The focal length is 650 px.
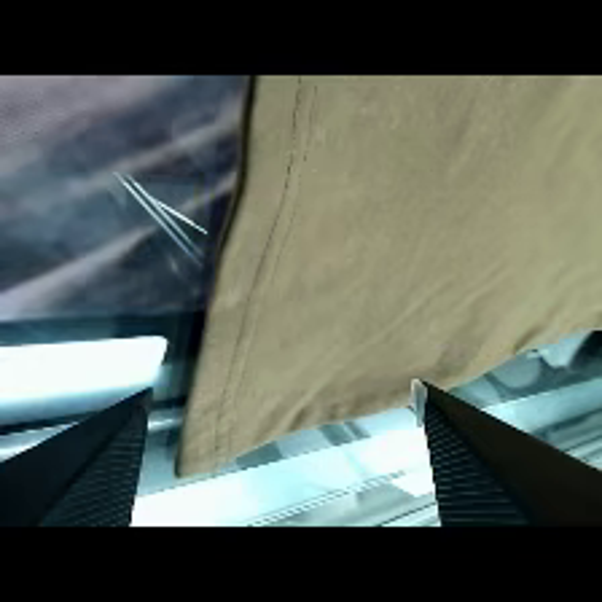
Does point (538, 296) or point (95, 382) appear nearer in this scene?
point (95, 382)

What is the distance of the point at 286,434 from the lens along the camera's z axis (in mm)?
285

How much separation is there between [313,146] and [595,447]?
0.483 m

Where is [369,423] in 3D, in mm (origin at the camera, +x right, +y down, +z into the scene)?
(44, 56, 322)

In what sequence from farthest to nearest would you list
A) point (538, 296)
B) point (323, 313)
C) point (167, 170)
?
point (538, 296) > point (323, 313) > point (167, 170)

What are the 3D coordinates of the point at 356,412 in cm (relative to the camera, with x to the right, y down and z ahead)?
(3.6, 4.8, 30.9)

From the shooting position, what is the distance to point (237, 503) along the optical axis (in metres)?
0.294

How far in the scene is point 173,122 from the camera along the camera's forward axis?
0.167 metres

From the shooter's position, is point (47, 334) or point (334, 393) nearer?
point (47, 334)

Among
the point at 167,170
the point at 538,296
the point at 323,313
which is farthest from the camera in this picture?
the point at 538,296

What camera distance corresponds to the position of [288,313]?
24.0cm

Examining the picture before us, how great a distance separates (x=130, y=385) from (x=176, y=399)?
0.073 feet

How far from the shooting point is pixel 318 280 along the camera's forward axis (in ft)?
0.788

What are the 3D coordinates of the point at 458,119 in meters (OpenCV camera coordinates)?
(0.065, -0.070, 0.237)

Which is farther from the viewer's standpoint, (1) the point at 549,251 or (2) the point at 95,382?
(1) the point at 549,251

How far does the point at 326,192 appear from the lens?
0.710 ft

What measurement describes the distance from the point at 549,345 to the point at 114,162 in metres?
0.312

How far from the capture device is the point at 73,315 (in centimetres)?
18.5

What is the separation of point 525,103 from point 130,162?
0.547ft

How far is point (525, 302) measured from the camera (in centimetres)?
34.8

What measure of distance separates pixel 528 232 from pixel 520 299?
44 millimetres

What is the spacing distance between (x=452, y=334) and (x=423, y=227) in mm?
82

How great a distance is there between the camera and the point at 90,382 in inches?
8.01
